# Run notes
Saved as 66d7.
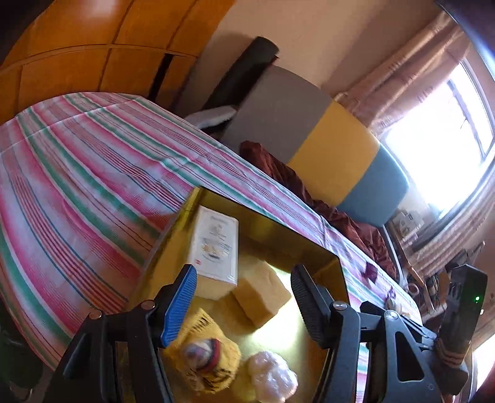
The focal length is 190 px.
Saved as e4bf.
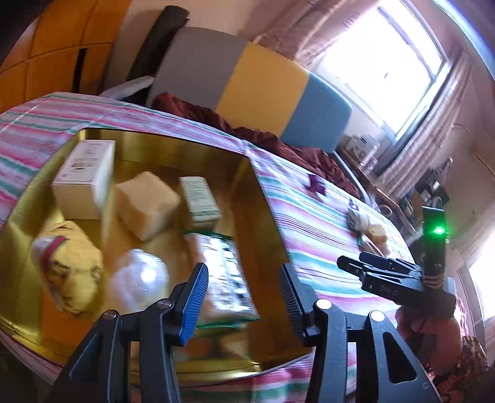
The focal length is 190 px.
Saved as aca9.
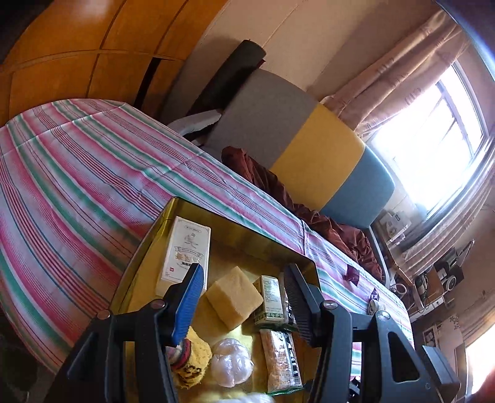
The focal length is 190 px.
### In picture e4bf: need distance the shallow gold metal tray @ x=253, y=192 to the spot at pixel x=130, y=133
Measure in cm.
19.6

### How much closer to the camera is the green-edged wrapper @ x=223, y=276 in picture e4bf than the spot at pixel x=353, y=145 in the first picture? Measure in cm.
68.3

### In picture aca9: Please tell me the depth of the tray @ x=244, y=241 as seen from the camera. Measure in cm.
31.2

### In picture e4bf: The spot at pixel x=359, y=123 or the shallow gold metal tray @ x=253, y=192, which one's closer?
shallow gold metal tray @ x=253, y=192

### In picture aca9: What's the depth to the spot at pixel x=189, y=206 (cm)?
27.2

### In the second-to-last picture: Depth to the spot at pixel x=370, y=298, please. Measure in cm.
27.1

